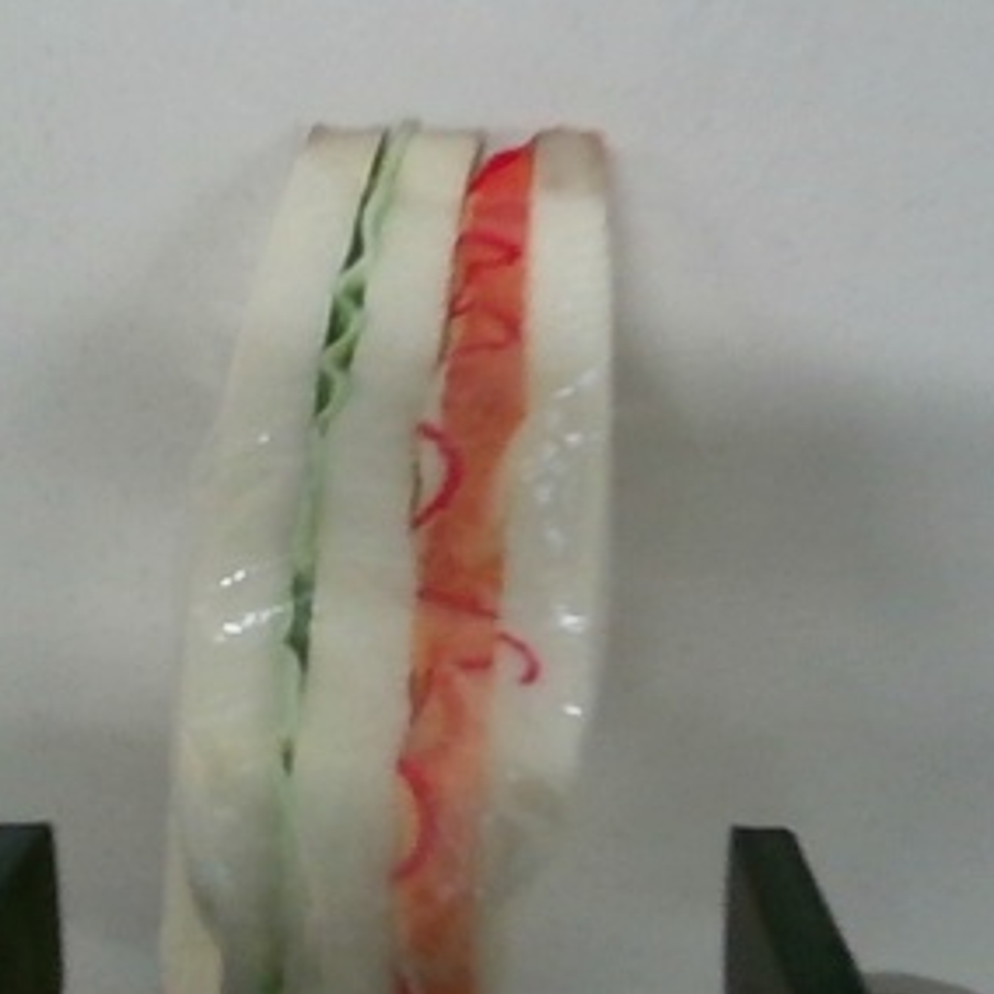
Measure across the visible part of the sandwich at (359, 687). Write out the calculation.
True size ≈ 4.6 cm
Edges: (178, 669), (589, 710)
Size in the image = √((589 − 178)² + (710 − 669)²) = 413 px
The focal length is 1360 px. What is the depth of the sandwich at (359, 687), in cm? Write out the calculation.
Depth = focal length × true size / size in the image = 1360 × 4.6 / 413 = 15.1 cm
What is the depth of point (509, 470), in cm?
15.8
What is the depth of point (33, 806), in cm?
23.9
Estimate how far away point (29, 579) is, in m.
0.23
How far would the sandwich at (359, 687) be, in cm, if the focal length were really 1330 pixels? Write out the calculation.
Depth = focal length × true size / size in the image = 1330 × 4.6 / 413 = 14.8 cm
